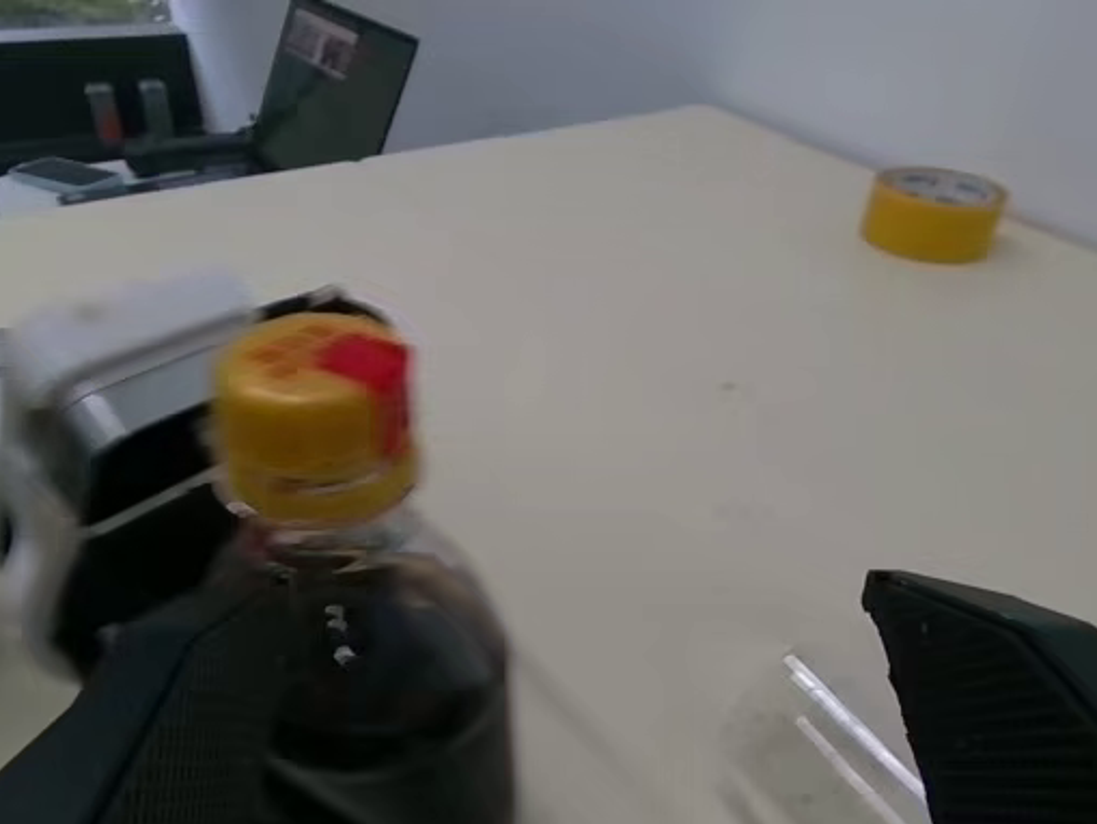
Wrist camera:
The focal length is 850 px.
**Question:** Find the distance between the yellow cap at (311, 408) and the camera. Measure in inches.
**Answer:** Roughly 4.5 in.

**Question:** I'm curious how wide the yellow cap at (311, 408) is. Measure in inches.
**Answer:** Roughly 1.1 in.

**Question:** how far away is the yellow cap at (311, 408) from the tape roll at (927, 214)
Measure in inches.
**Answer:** Roughly 23.6 in.

